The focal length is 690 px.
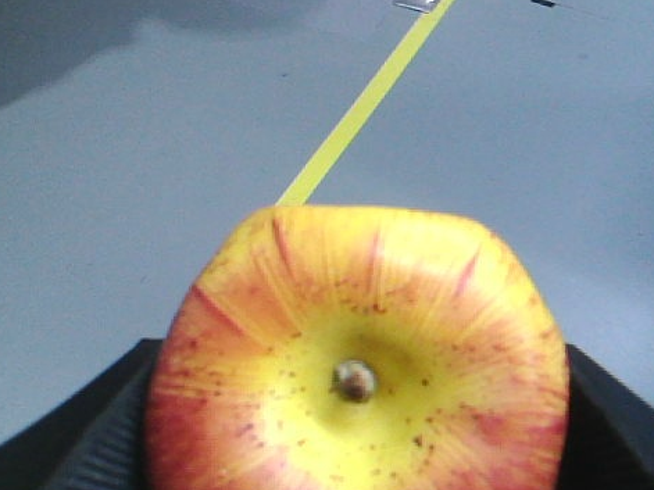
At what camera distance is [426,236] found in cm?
11.0

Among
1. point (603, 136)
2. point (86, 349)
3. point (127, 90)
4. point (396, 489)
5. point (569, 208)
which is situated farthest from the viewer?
point (127, 90)

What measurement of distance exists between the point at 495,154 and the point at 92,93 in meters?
1.028

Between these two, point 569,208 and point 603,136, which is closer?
point 569,208

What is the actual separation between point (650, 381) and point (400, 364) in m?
1.264

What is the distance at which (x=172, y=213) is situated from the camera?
1.525 m

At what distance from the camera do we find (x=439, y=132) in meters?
1.613

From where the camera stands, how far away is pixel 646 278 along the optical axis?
133.5 centimetres

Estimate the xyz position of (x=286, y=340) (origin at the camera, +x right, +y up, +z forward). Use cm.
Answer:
(-0.6, -1.5, 10.7)

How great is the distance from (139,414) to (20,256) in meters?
1.505

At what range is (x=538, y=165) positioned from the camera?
5.006 ft

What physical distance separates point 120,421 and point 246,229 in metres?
0.035

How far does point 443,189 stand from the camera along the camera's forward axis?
4.945ft

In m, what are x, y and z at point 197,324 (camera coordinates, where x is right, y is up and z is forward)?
(-0.020, -0.012, 0.110)

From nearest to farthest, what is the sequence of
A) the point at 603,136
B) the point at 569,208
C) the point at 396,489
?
the point at 396,489 → the point at 569,208 → the point at 603,136

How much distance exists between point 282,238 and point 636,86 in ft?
5.805

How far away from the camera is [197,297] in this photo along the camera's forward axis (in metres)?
0.112

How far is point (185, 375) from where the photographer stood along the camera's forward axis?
10.7 centimetres

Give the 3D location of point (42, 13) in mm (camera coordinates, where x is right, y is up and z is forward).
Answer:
(-819, 671, 2004)

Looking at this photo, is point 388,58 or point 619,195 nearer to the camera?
point 619,195

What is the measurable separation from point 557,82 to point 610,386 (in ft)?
5.643

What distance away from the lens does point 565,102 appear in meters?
1.639

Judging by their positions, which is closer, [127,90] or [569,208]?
[569,208]
